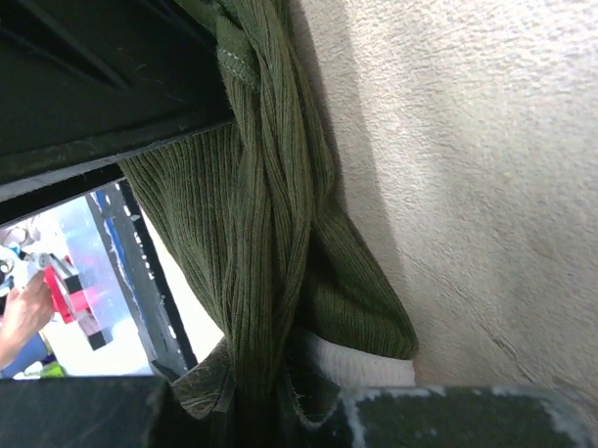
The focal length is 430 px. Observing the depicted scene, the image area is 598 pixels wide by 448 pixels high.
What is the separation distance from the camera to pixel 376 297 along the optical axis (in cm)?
9.7

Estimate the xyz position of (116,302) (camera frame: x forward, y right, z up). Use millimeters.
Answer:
(437, -195, -84)

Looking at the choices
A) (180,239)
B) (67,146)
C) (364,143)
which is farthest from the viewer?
(180,239)

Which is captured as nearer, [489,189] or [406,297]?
[489,189]

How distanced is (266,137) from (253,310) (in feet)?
0.125

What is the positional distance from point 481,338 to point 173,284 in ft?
0.662

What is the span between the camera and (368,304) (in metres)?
0.100

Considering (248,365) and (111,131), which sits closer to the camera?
(111,131)

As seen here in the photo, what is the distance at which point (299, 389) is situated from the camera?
0.088 m

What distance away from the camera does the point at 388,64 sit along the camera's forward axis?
7.7 centimetres

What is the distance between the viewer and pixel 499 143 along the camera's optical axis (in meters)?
0.066

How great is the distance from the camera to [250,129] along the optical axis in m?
0.091

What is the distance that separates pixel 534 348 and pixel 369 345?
0.035 m

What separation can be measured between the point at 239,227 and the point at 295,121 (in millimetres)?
27

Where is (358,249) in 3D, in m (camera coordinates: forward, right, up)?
(0.097, 0.013, -0.006)

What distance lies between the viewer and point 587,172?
0.059 metres

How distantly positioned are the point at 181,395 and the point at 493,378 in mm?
60

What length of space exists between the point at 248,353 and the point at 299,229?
0.030 m

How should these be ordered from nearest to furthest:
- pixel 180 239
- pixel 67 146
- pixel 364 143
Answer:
pixel 67 146, pixel 364 143, pixel 180 239

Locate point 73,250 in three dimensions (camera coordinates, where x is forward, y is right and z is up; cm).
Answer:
(60.0, -33.2, -4.0)

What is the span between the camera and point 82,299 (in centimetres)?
77.6

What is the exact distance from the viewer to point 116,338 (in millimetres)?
574
